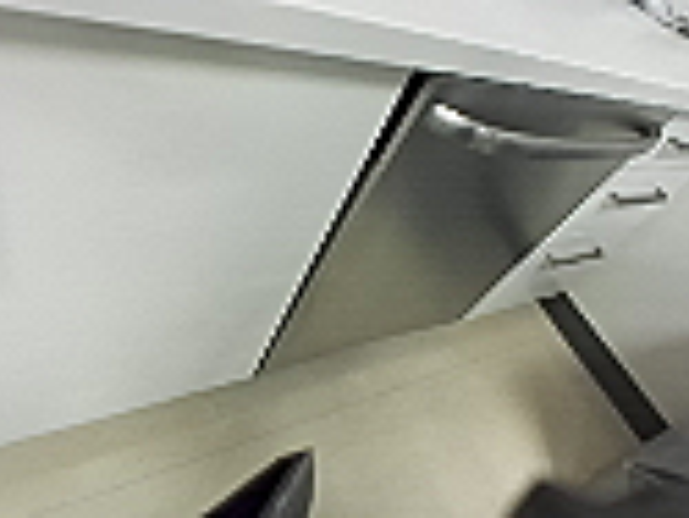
- Let me check the distance from pixel (361, 382) to pixel (614, 228). Use meters. A rough figure will do. Number only.
= 0.8
- Quick one: pixel (598, 289) or pixel (41, 24), which is farther out from the camera?
= pixel (598, 289)
- Pixel (416, 35) is how far from the camera in meters? A rough figure will do. Number only.
= 0.5
